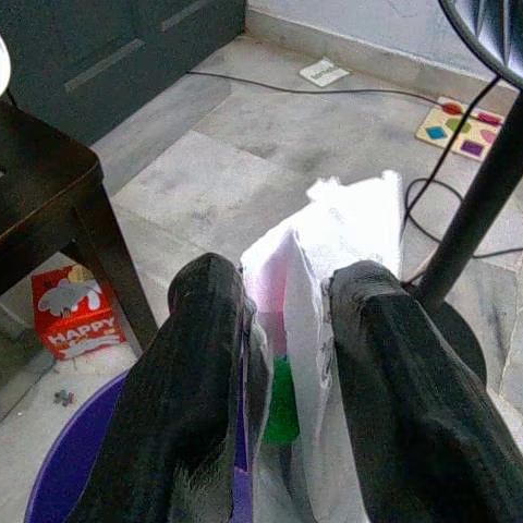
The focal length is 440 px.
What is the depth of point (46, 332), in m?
0.675
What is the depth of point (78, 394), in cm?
72.7
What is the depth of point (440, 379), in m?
0.061
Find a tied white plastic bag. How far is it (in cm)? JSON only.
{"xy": [350, 223], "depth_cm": 11.4}
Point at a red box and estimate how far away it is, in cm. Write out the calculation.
Pixel: (75, 324)
Endpoints: (60, 269), (85, 351)
Span in pixels = √((85 - 60)² + (351 - 269)²) = 86 px
Real span ≈ 14.1 cm
Depth = focal length · real span / span in pixels = 440 · 14.1 / 86 = 72.1 cm
